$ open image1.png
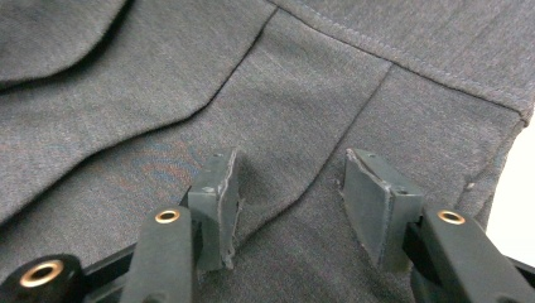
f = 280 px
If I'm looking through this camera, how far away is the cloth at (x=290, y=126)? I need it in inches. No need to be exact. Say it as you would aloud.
Five inches
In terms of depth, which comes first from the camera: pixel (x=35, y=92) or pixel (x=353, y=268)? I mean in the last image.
Pixel (x=353, y=268)
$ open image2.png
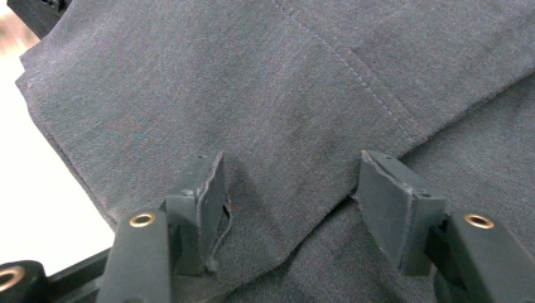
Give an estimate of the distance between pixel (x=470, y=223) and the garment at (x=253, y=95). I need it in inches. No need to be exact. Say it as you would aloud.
Four inches
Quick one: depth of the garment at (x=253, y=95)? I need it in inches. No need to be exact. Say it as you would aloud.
Six inches
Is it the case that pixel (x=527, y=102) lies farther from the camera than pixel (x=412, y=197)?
Yes
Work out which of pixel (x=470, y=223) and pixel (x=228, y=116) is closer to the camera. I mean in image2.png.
Pixel (x=470, y=223)
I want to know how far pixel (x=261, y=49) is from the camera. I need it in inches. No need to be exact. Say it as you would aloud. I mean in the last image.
Six inches
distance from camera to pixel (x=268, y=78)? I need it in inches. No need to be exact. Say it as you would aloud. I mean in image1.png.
Six inches
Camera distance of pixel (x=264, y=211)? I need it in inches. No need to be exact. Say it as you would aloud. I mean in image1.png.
Four inches
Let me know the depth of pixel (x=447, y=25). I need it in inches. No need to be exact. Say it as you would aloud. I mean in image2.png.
Five inches
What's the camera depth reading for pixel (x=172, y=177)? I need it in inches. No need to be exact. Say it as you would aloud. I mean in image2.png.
Six inches
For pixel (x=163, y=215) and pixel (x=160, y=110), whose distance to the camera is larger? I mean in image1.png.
Pixel (x=160, y=110)
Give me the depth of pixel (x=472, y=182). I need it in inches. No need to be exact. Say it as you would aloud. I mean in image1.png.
Four inches
